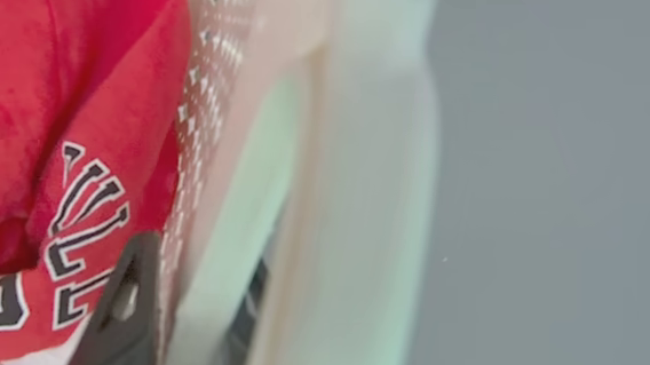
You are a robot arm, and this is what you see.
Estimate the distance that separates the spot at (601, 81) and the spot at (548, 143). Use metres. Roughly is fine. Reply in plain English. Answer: The vector from the spot at (601, 81) to the spot at (548, 143) has a length of 0.05 metres.
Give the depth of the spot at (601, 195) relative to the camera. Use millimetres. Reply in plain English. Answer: The spot at (601, 195) has a depth from the camera of 414 millimetres.
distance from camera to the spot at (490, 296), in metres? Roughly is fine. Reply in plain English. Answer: Seen from the camera, the spot at (490, 296) lies at a depth of 0.40 metres.
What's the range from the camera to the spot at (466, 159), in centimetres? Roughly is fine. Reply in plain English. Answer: From the viewpoint of this photo, the spot at (466, 159) is 39 centimetres away.
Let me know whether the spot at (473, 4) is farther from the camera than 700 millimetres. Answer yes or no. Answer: No.
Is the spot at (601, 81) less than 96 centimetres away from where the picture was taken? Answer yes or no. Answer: Yes.
